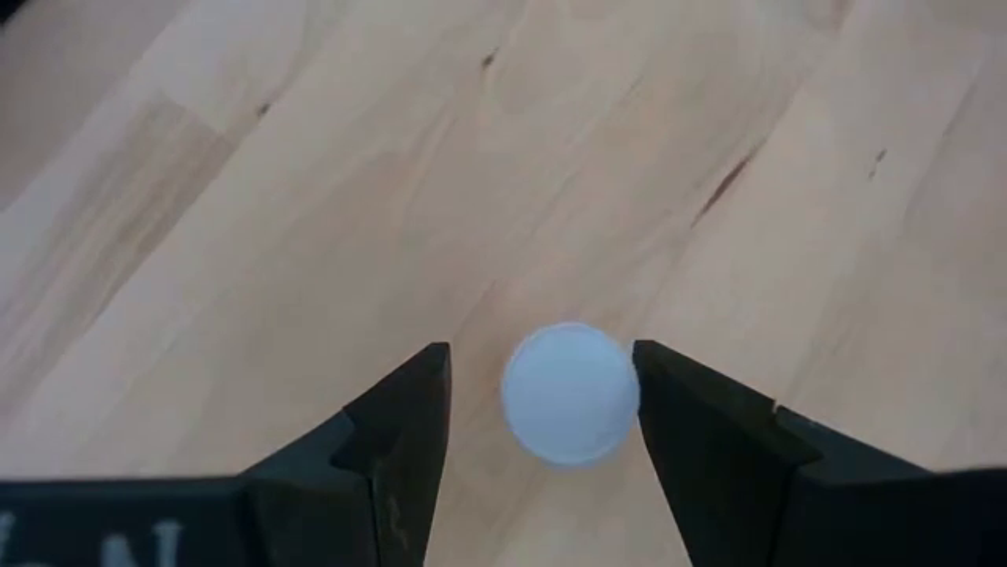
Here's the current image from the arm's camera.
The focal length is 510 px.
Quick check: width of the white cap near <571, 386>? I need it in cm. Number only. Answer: 2.6
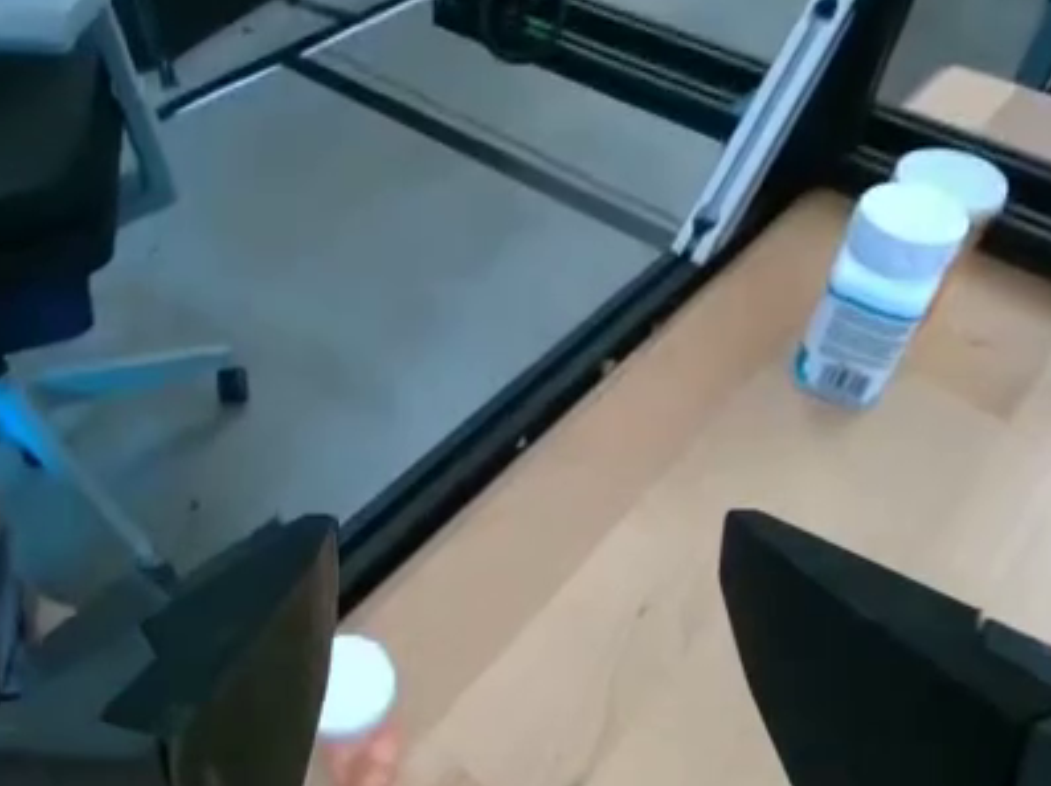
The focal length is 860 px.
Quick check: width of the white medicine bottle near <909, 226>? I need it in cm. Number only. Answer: 3.8
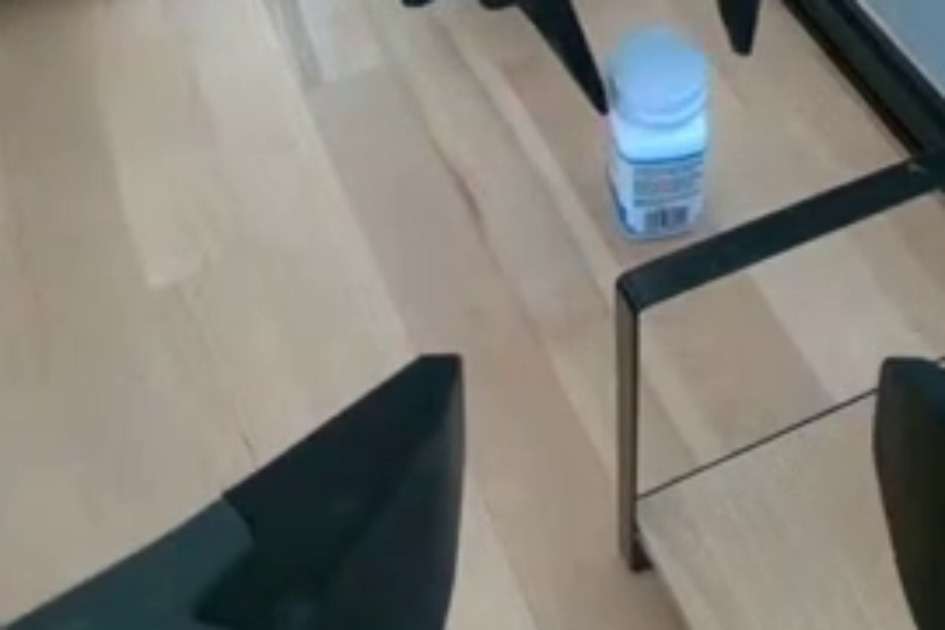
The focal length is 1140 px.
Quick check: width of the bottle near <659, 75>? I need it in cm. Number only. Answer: 3.8
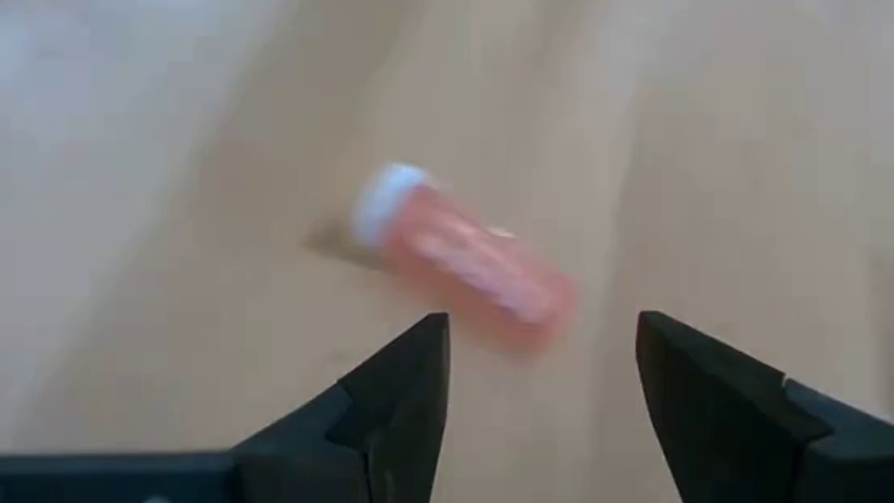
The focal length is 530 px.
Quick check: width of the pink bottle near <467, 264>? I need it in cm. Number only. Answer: 2.8
